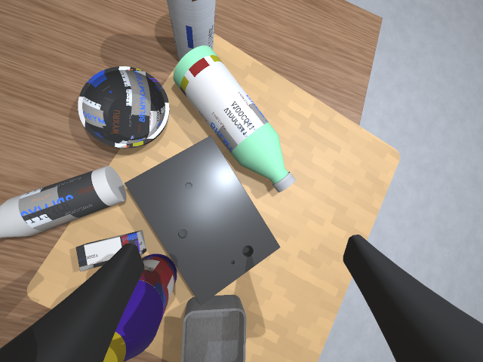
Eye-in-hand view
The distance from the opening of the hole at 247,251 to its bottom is 0.8 in.
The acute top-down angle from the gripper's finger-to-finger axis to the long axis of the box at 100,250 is 11 degrees.
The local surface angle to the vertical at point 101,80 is 15 degrees.
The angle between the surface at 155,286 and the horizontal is 90 degrees.
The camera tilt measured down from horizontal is 79 degrees.
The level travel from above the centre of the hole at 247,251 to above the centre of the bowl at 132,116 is 9.4 in.
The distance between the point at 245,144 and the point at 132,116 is 6.5 in.
